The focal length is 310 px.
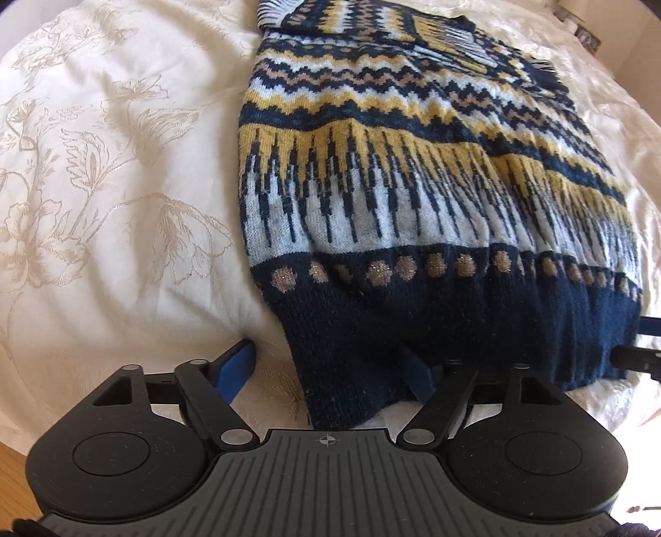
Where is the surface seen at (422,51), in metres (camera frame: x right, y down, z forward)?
(0.103, -0.240, 0.252)

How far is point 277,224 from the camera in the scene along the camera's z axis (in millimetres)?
143

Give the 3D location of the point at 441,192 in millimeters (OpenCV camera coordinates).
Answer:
(65, -47, 162)

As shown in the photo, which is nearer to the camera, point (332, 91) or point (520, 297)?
point (520, 297)

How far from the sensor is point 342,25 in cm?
24.5

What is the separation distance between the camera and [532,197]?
0.18m

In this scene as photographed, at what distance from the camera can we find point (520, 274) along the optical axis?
0.15m

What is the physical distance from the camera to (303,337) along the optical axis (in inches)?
5.17

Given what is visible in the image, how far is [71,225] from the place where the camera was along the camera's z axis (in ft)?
0.44

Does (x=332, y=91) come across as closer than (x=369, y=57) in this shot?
Yes

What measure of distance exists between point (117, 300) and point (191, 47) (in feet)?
0.83

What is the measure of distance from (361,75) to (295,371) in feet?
0.73

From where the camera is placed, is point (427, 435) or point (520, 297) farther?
point (520, 297)

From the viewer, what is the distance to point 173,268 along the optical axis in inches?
5.31

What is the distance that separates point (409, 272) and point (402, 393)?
0.190 feet

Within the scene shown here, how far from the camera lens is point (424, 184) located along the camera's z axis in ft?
0.53

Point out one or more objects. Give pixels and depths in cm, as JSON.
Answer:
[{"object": "cream bedspread", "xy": [103, 165], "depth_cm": 15.3}, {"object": "knitted sweater", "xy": [413, 174], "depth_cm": 16.0}]

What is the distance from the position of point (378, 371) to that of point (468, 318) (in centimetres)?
5.4
